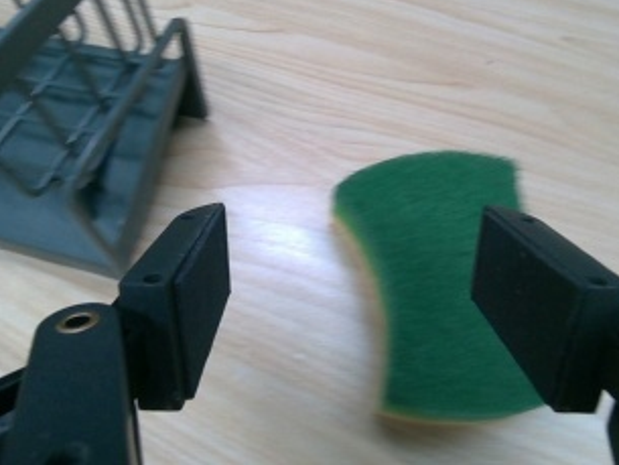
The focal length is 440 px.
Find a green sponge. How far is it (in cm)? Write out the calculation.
Pixel: (410, 202)
Endpoints: (421, 156), (448, 418)
Span in the image = sqrt((448 - 421)^2 + (418 - 156)^2) = 263 px
Actual span ≈ 9.7 cm
Depth = focal length * actual span / span in the image = 440 * 9.7 / 263 = 16.2 cm
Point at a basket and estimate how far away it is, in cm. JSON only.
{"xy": [37, 102], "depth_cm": 12.0}
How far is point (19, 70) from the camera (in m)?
0.11
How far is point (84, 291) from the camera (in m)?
0.18
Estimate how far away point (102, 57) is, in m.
0.19
